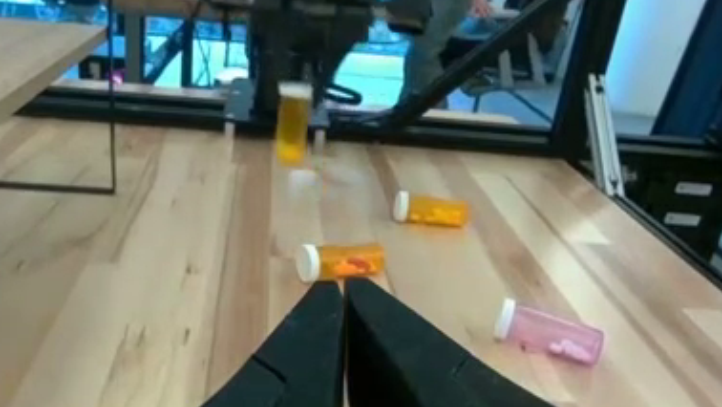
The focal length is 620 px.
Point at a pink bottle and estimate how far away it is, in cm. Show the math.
Position in the image: (541, 333)
Edges: (498, 317), (599, 353)
Size in pixels = sqrt((599 - 498)^2 + (353 - 317)^2) = 107 px
Real size: about 6.5 cm
Distance from the camera = focal length * real size / size in pixels = 620 * 6.5 / 107 = 37.7 cm
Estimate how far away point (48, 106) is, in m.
0.753
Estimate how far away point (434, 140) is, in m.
0.770
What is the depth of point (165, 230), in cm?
51.1
